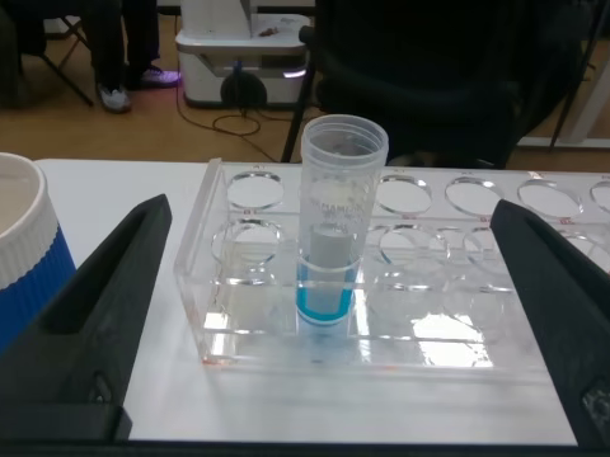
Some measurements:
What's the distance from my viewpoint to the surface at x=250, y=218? 19 cm.
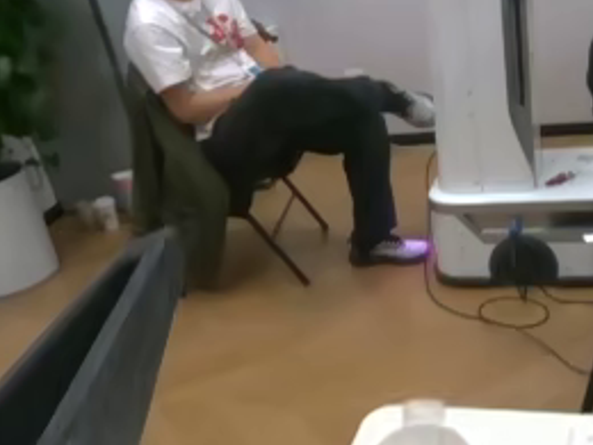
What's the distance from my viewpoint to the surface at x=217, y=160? 238 cm.
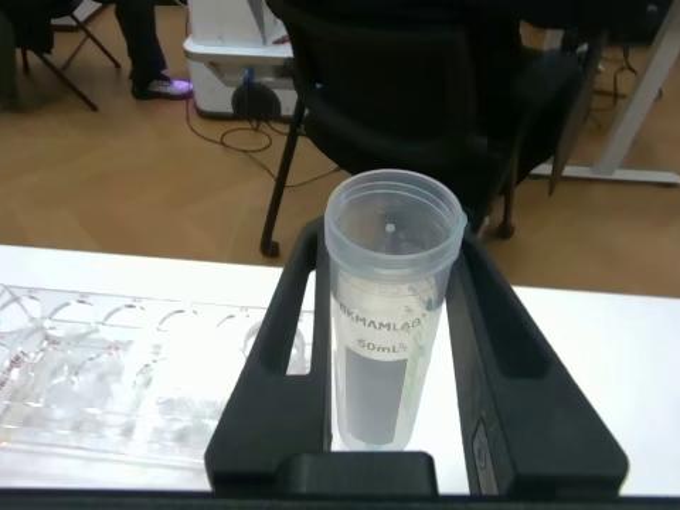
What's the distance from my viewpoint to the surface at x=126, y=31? 185 cm.
